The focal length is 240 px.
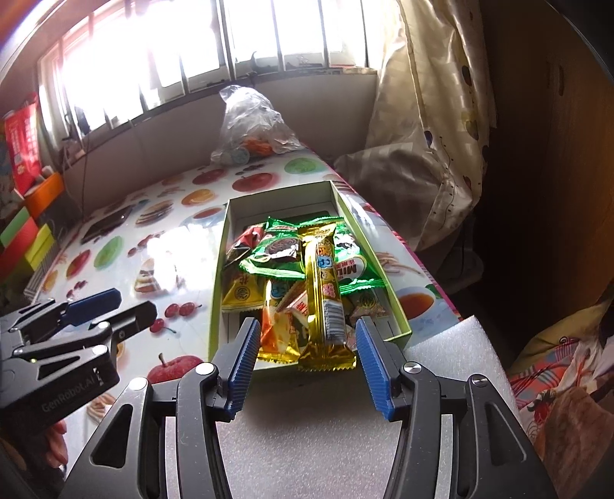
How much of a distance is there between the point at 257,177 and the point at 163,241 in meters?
0.23

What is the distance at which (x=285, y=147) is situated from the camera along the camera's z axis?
0.48 metres

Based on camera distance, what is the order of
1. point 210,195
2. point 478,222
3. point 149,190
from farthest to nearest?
1. point 478,222
2. point 149,190
3. point 210,195

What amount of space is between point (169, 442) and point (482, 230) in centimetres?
90.1

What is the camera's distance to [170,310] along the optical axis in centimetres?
22.8

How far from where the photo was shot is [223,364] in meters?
0.08

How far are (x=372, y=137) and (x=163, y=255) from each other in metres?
0.64

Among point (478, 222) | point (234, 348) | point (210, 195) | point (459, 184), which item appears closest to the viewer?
point (234, 348)

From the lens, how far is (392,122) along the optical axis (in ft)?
1.93

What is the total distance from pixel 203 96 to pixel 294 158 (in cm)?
34.9

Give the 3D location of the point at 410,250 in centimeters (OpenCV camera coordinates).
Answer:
(12.2, -1.3, 25.6)

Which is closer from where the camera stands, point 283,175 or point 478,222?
point 283,175

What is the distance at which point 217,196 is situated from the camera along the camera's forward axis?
0.41m

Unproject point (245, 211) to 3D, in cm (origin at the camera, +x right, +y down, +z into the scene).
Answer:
(-8.6, -7.1, 32.5)

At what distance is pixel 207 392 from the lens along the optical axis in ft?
0.22

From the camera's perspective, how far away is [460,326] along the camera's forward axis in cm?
16.1

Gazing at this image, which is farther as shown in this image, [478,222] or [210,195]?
[478,222]

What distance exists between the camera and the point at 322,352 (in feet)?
0.45

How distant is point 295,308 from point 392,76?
714mm

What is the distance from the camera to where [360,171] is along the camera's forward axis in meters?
0.62

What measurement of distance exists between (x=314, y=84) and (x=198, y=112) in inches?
13.43

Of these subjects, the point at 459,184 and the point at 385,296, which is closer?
the point at 385,296

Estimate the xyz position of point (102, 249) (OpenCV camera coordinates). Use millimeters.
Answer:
(-415, -25, 349)
